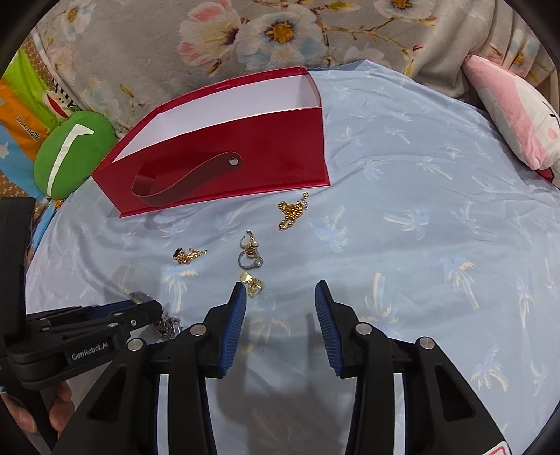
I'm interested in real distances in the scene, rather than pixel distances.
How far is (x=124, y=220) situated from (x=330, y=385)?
1.142ft

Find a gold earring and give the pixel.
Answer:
[253, 282]

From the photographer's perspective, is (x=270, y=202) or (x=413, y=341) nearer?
(x=413, y=341)

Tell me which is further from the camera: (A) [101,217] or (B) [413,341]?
(A) [101,217]

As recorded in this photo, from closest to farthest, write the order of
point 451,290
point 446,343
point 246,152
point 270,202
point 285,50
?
point 446,343 < point 451,290 < point 246,152 < point 270,202 < point 285,50

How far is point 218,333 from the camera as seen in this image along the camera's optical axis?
7.6 cm

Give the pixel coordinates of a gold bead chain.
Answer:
(292, 212)

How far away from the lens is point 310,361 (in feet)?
0.438

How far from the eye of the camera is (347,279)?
16.7 cm

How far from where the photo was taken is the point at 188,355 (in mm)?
61

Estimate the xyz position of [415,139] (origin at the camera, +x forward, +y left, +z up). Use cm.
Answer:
(27.7, -21.6, 15.6)

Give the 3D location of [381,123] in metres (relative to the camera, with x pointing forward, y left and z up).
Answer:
(0.314, -0.174, 0.196)

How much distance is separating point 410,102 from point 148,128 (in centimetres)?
55.5

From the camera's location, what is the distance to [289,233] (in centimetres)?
20.5

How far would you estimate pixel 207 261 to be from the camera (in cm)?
20.2

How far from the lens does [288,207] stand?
0.739ft

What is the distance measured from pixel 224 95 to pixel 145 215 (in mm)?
277

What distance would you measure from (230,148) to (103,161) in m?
0.233

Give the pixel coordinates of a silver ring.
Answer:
[250,261]

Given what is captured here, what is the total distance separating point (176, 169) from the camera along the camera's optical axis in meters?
0.224
